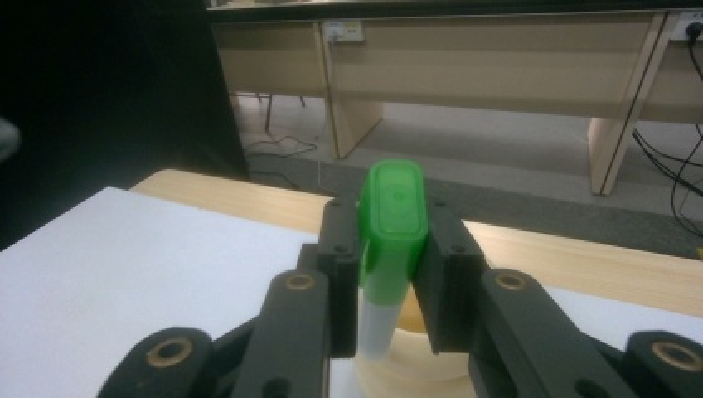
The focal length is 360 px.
Q1. Please determine whether the green cap located at <393, 218> is closer to the camera than the spot at <163, 50>.
A1. yes

Q2. What's the z-distance of the wooden holder located at <410, 372> from the camera? Report lengths in cm. Say it as you would aloud.
A2. twenty centimetres

Q3. depth from camera for the spot at <315, 37>
Report lengths in cm. Say it as you would aloud.
A3. one hundred fifty-three centimetres

